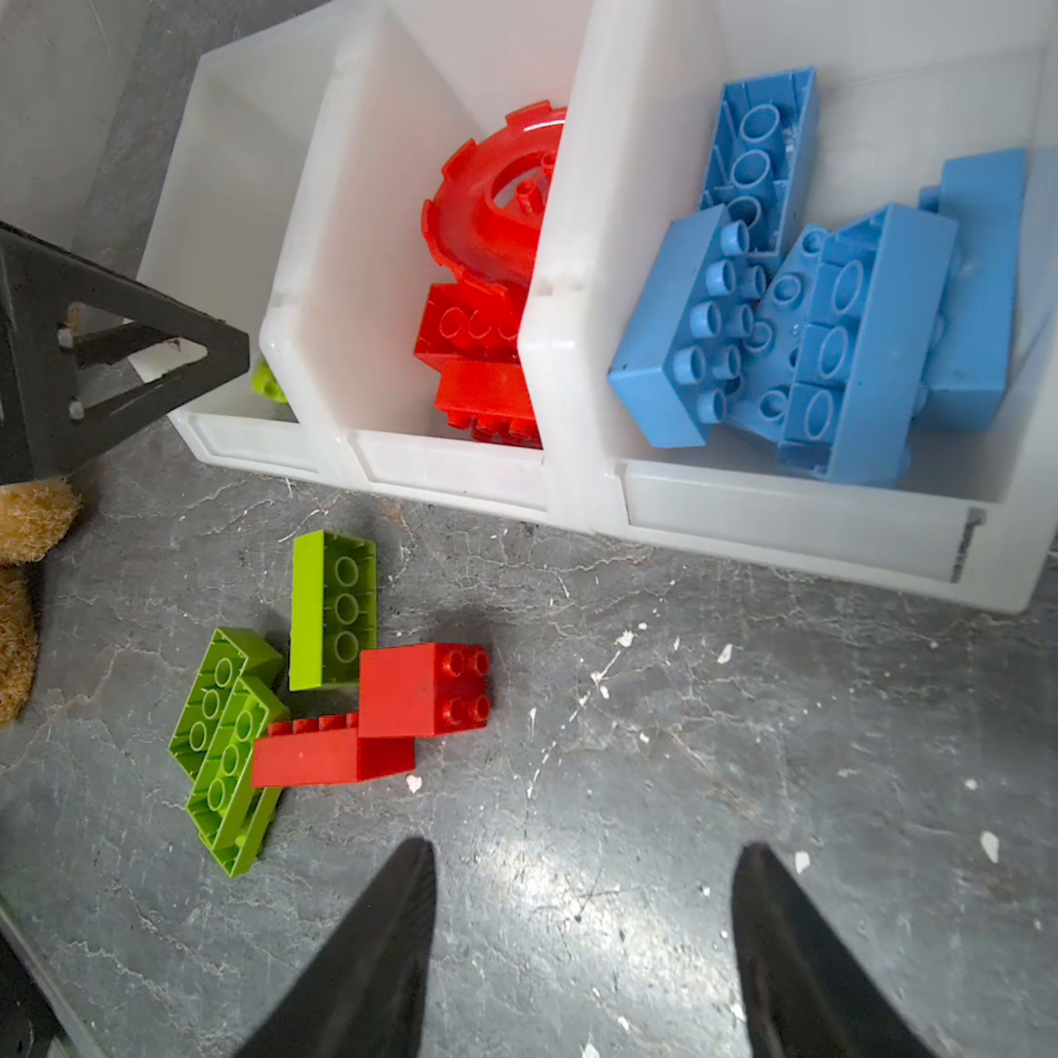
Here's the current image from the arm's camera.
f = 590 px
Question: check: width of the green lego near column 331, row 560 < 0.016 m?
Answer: no

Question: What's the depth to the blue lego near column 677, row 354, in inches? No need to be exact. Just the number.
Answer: 6

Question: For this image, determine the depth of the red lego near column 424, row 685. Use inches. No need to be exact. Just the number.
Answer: 9

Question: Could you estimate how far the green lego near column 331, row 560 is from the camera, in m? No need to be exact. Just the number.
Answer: 0.26

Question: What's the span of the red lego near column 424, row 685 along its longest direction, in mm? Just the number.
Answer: 48

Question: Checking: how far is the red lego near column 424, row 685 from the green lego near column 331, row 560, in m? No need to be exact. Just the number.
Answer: 0.08

